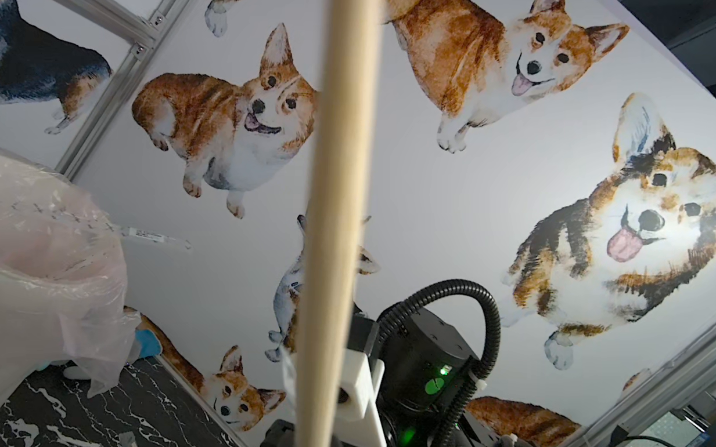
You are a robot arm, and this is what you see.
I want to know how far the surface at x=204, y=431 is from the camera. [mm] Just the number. 643
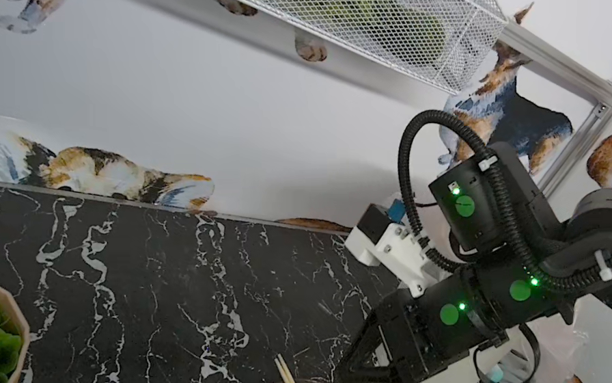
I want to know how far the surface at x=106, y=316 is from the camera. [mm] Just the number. 541
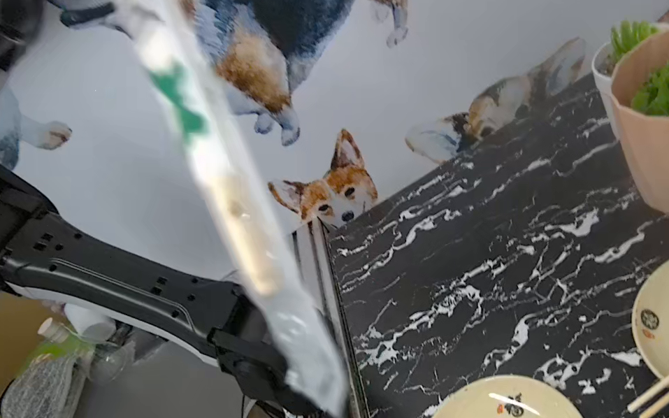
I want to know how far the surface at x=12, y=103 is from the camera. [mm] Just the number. 640
